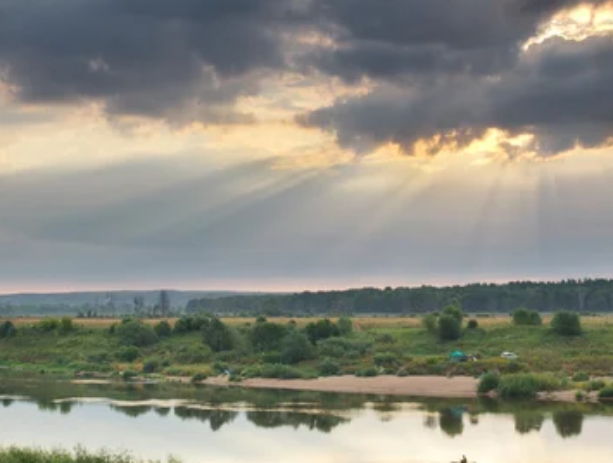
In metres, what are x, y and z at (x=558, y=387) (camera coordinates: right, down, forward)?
(21.61, 13.40, 70.02)

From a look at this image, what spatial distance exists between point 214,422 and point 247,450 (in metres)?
13.0

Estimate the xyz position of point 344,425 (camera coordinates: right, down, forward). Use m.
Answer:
(2.50, 12.62, 53.76)

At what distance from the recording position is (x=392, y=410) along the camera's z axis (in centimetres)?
6292

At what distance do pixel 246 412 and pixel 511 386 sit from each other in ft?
76.0

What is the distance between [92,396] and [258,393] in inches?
588

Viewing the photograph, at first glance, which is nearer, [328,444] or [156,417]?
[328,444]

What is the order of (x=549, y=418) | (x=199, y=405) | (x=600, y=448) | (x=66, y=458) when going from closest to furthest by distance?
(x=66, y=458) → (x=600, y=448) → (x=549, y=418) → (x=199, y=405)

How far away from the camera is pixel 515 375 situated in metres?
72.2

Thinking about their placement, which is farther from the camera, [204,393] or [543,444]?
[204,393]

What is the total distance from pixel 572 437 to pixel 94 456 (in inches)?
1157

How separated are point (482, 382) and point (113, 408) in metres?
31.6

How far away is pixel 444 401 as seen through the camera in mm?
68272

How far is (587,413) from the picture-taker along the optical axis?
190 ft

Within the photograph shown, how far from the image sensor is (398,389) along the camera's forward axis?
76802mm

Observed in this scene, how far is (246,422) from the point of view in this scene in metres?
56.3

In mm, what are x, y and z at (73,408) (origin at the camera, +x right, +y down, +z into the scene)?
(-18325, 13920, 65804)

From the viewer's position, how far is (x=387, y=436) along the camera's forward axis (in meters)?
49.0

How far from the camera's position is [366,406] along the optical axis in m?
65.2

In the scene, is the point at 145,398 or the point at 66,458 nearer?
the point at 66,458

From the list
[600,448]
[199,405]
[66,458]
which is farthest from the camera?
[199,405]

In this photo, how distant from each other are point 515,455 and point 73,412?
35761mm

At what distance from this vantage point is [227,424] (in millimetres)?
55468
